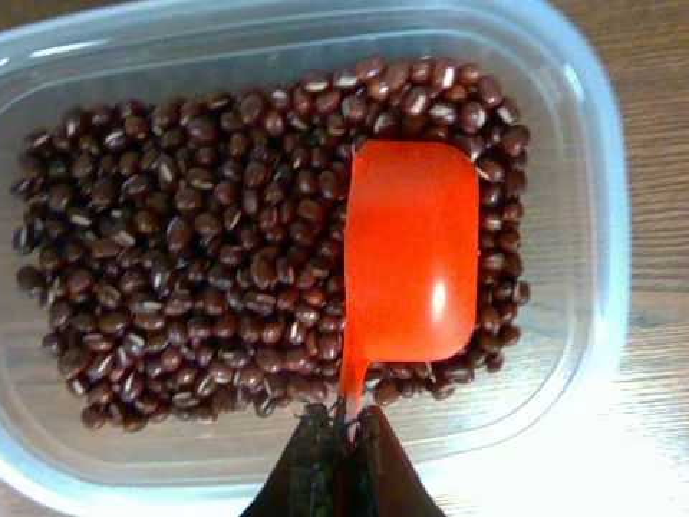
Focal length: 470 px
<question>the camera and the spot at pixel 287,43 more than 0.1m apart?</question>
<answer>Yes.</answer>
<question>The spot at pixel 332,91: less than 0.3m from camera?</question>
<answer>Yes.</answer>
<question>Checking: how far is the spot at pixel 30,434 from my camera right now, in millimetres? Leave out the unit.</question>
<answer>194</answer>
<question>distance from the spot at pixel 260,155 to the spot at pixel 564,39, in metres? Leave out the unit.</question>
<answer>0.12</answer>
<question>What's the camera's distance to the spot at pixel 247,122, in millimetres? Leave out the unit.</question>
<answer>125</answer>
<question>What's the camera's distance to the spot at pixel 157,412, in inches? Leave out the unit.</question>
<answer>5</answer>
